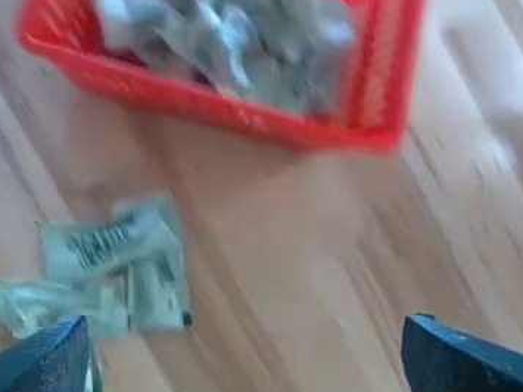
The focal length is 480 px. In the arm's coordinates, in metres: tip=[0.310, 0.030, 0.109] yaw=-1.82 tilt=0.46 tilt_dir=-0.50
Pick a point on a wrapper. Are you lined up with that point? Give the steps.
Wrapper: pixel (114, 263)
Spot straight below the gripper: (199, 312)
Offset right in the image ≈ -0.040 m
Offset up in the image ≈ 0.023 m
Image right, in the arm's axes = (cos(yaw), sin(yaw)) = (cos(-1.82), sin(-1.82)) = (-0.247, -0.969)
Image up, in the arm's axes = (-sin(yaw), cos(yaw)) = (0.969, -0.247)
Move = offset right * image right + offset up * image up = -0.040 * (-0.247, -0.969) + 0.023 * (0.969, -0.247) = (0.032, 0.033) m
Goal = tip + move = (0.310, 0.030) + (0.032, 0.033) = (0.342, 0.063) m
Distance to move = sqrt(0.032^2 + 0.033^2) = 0.046 m
Lined up (within 0.02 m)? 0.046 >= 0.02, so no
